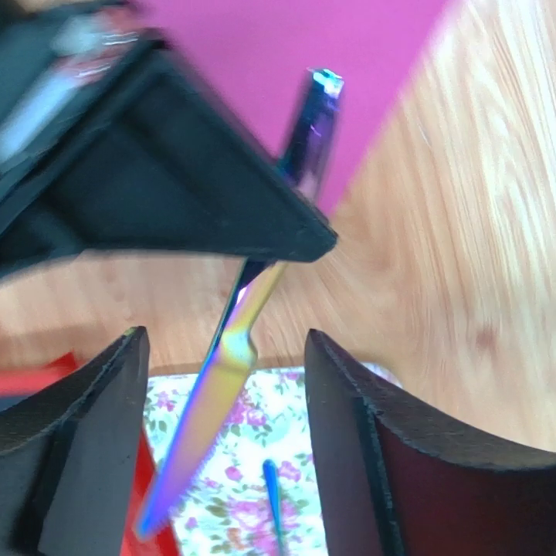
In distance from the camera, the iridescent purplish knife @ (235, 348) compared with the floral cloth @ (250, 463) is closer.
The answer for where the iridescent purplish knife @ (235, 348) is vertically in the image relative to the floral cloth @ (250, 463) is up.
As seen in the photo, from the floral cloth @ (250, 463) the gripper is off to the left.
